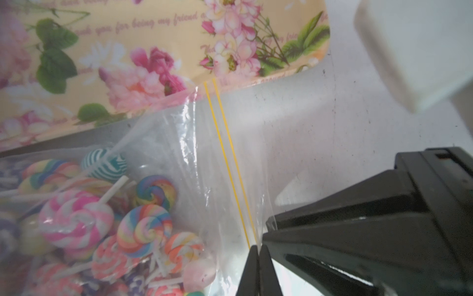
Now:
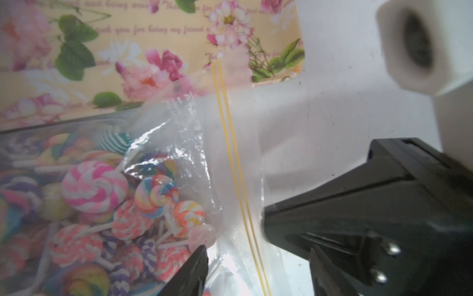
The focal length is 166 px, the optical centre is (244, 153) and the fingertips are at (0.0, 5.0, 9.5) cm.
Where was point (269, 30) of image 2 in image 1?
[282, 5]
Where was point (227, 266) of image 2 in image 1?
out of view
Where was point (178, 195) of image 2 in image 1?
[172, 227]
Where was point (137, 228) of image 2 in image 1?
[121, 267]
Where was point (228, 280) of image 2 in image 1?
out of view
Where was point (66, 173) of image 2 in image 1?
[44, 204]
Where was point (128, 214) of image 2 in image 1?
[110, 252]
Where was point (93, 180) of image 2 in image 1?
[73, 213]
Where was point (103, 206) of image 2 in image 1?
[82, 242]
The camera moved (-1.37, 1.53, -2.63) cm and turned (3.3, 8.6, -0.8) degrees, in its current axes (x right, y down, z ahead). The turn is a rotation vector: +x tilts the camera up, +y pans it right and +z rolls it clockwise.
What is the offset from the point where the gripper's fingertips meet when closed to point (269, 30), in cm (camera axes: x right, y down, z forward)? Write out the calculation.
Match in image 1: (282, 5)
Lens distortion: small
Without the rotation = (282, 5) rotated by (-3.3, -8.6, 0.8) degrees = (257, 25)
Disparity in x = 257 - 269 = -12 px
Pixels from centre = 257 - 244 = 13 px
Depth = (focal length * move right - pixels from centre * move ahead) / disparity = (166 * (-1.37) - 13 * (-2.63)) / (-12) = (-227.42 - (-34.19)) / (-12) = -193.23 / (-12) = 16.1 cm
Right of the camera ~ 2.4 cm
Down from the camera ~ -11.2 cm
Offset = (right, down, depth) - fingertips = (2.4, -11.2, 16.1) - (0.0, 5.0, 9.5) = (2.4, -16.2, 6.6) cm
Is that point where the fingertips would close? no
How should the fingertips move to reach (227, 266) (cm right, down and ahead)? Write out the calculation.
Match in image 1: out of view, so can't triangulate
Estimated depth ~ 13.5 cm
Right of the camera ~ -1.4 cm
Down from the camera ~ 8.6 cm
Offset = (right, down, depth) - fingertips = (-1.4, 8.6, 13.5) - (0.0, 5.0, 9.5) = (-1.4, 3.6, 4.0) cm
Is that point where the fingertips would close? no
